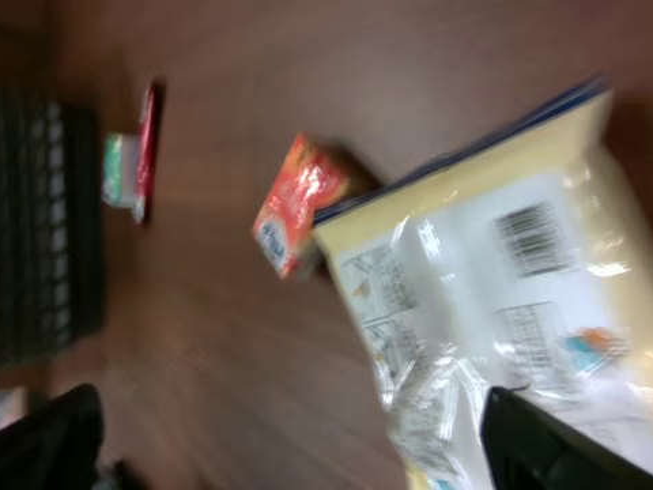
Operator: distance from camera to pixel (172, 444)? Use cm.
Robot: Approx. 45.3 centimeters.
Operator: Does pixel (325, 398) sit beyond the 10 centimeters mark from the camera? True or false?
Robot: True.
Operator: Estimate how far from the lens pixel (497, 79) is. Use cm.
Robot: Approx. 20.2 centimeters.
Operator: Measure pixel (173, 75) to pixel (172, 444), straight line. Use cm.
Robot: Approx. 37.6 centimeters.
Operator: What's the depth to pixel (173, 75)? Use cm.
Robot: Approx. 41.4 centimeters.
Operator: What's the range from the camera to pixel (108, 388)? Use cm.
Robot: Approx. 58.8 centimeters.
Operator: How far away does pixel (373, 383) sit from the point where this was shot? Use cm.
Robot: Approx. 25.9 centimeters.
